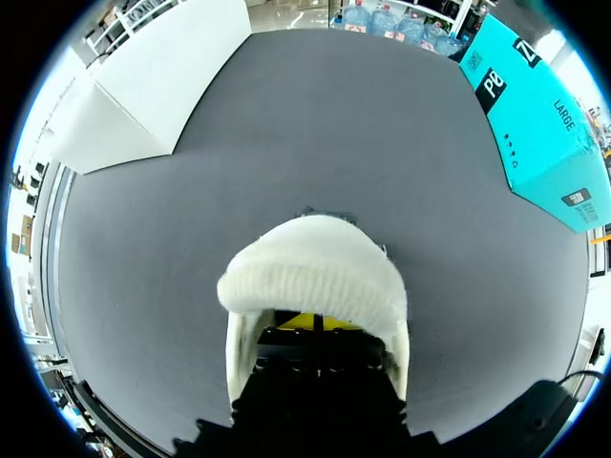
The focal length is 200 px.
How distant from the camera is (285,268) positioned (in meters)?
0.06

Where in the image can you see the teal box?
(535,106)

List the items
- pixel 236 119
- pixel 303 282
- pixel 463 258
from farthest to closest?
1. pixel 236 119
2. pixel 463 258
3. pixel 303 282

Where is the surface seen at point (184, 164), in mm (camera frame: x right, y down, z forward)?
(-142, -74, 166)

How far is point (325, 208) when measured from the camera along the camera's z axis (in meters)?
0.16

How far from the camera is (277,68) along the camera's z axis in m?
0.19

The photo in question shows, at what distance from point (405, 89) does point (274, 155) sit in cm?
18.4

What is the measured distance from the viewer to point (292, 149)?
0.17 meters

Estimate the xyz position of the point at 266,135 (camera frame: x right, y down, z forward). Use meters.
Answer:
(-0.050, -0.094, 0.170)

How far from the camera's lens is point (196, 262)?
0.15 m

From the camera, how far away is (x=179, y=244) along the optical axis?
152mm

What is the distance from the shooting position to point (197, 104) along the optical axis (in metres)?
0.18

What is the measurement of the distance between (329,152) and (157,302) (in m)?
0.22

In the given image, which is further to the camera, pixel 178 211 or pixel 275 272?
pixel 178 211

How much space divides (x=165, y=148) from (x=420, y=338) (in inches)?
12.38

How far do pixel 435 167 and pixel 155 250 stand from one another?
0.29m

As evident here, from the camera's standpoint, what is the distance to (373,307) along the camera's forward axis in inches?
2.43
